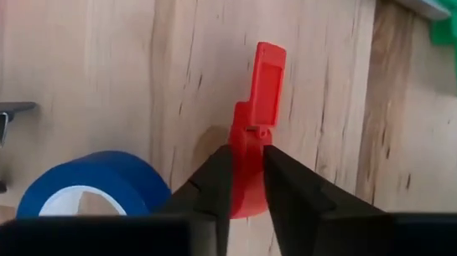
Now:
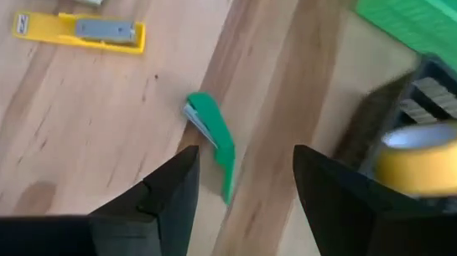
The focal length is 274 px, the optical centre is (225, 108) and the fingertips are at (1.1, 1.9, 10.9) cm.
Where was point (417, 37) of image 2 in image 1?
out of view
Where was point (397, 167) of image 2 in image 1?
out of view
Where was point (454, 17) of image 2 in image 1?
out of view
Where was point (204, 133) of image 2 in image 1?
out of view
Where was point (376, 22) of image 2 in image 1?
out of view
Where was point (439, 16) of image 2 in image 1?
out of view
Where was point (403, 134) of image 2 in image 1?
out of view
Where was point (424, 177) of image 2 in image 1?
out of view
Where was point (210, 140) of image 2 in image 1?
[433, 8]
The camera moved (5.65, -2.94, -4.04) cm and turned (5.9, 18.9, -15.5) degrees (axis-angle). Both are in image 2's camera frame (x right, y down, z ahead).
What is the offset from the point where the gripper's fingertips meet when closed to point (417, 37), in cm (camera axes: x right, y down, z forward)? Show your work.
In image 1: out of view, so can't triangulate
Depth by eye ~ 19.1 cm
Right of the camera ~ 13.6 cm
Down from the camera ~ -5.0 cm
Offset = (right, down, depth) - fingertips = (13.6, -5.0, 19.1) - (1.1, 1.9, 10.9) = (12.5, -6.9, 8.2) cm
Between the fingers? no
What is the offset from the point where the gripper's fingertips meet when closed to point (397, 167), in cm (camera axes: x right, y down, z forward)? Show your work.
In image 1: out of view, so can't triangulate
Depth by eye ~ 15.9 cm
Right of the camera = (x - centre x) * depth / focal length = (397 - 225) * 15.9 / 274 = 10.0 cm
Down from the camera = (y - centre y) * depth / focal length = (167 - 108) * 15.9 / 274 = 3.4 cm
Offset = (right, down, depth) - fingertips = (10.0, 3.4, 15.9) - (1.1, 1.9, 10.9) = (8.9, 1.5, 5.0) cm
Between the fingers? no
